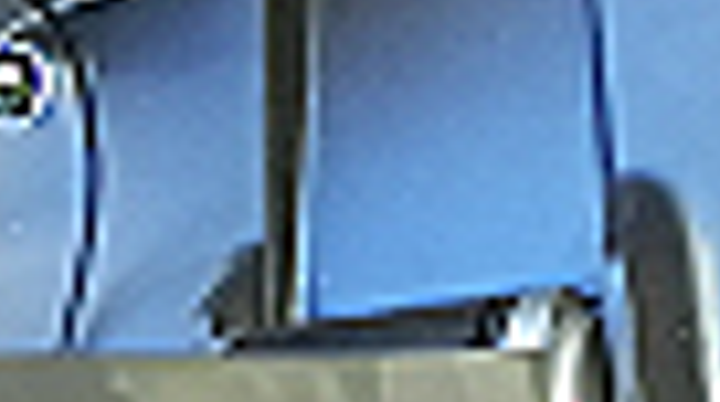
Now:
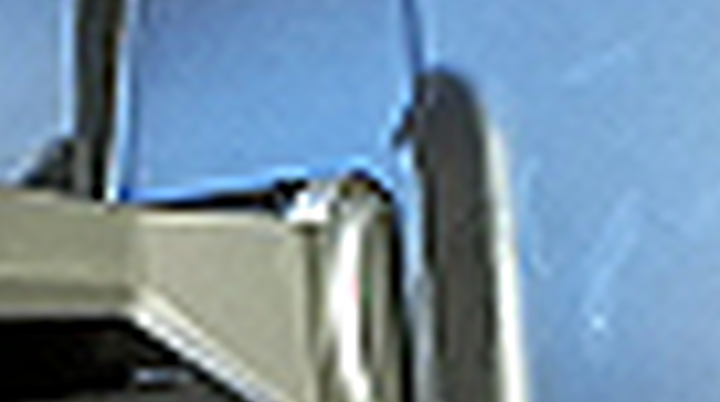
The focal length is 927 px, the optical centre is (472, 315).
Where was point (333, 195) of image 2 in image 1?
[546, 315]
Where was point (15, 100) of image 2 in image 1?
[207, 206]
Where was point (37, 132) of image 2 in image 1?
[227, 237]
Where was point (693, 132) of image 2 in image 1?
out of view
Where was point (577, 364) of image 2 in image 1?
out of view
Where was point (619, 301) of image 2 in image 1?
out of view
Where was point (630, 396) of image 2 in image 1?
out of view
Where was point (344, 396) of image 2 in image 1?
out of view
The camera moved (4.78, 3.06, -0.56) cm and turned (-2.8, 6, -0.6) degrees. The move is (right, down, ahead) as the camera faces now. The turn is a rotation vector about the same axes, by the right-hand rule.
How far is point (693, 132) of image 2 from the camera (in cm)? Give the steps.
Same point in image 1: out of view, so can't triangulate
Depth by eye ≈ 40.0 cm
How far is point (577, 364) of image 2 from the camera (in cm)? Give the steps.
Same point in image 1: out of view, so can't triangulate
Depth by eye ≈ 40.4 cm
